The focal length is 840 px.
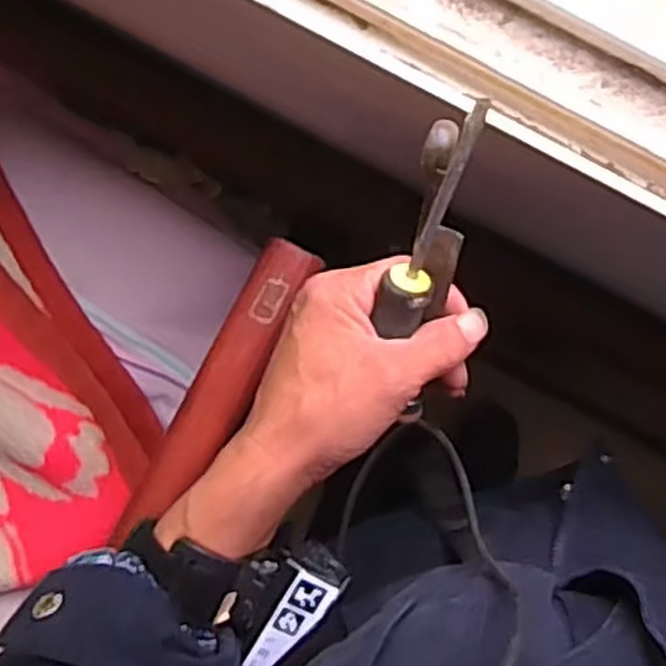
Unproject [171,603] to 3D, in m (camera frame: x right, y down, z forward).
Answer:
(-0.072, 0.121, 0.387)

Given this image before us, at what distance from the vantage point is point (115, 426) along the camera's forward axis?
72.4cm

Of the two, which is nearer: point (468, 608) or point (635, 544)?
point (468, 608)

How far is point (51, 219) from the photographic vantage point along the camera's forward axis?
29.09 inches

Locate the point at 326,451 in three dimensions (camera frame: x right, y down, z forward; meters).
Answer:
(-0.002, 0.054, 0.389)

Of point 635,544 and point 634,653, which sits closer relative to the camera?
point 634,653

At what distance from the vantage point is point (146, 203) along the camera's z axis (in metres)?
0.77

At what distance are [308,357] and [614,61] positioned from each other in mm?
217

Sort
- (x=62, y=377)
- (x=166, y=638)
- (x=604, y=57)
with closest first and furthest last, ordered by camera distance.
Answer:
(x=166, y=638)
(x=604, y=57)
(x=62, y=377)

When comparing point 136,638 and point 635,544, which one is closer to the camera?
point 136,638

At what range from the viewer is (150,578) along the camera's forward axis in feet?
1.28

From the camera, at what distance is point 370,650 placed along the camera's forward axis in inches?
13.91

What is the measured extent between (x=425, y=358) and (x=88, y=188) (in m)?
0.46

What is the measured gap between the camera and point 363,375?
15.10 inches

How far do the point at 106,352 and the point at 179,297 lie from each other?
0.09 m

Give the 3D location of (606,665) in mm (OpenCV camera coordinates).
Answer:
(105, 127, 320)

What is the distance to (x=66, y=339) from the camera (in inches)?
28.71

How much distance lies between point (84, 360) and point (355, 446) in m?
0.40

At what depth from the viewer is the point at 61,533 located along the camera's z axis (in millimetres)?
721

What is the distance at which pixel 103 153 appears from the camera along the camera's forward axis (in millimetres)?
760

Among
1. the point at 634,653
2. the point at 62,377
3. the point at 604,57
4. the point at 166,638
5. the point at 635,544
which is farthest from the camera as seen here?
the point at 62,377

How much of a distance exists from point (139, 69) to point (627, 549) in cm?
54.4

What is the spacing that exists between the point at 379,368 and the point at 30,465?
0.43m
